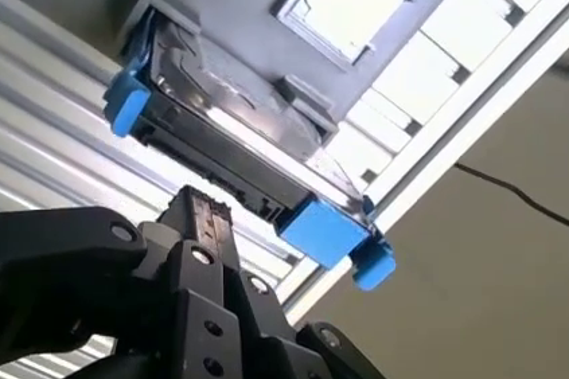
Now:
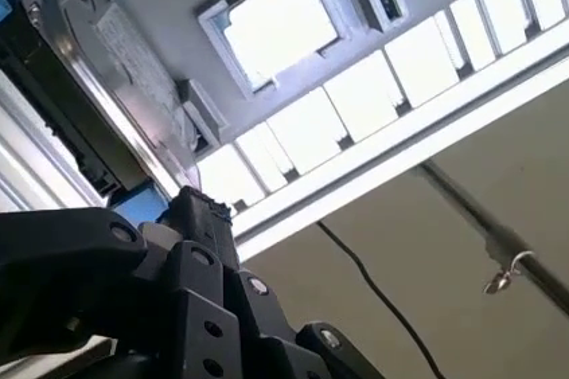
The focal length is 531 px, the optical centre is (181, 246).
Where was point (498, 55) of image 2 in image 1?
out of view
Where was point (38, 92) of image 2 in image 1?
[187, 151]
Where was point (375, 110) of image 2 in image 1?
[484, 30]
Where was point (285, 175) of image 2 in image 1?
[407, 130]
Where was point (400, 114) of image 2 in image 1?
[513, 25]
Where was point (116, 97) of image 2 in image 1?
[253, 127]
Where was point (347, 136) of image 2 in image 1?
[460, 68]
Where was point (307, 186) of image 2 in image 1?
[430, 135]
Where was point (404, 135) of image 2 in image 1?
[523, 43]
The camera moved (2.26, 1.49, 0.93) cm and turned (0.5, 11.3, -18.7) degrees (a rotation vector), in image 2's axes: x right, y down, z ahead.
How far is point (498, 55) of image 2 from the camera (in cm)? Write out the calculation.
Same point in image 1: out of view, so can't triangulate
Estimated depth ≈ 31.2 cm
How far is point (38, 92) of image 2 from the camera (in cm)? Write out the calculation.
Same point in image 1: (187, 151)
Lens distortion: small
Without the rotation = (187, 151) rotated by (-0.5, -11.3, 18.7) degrees = (113, 145)
Parallax in x = 113 - 38 = 75 px
Pixels from centre = 113 - 181 = -68 px
Depth = (focal length · move right - pixels from centre · move ahead) / parallax = (531 · 2.26 - (-68) · 0.93) / 75 = (1200.06 - (-63.24)) / 75 = 1263.3 / 75 = 16.8 cm
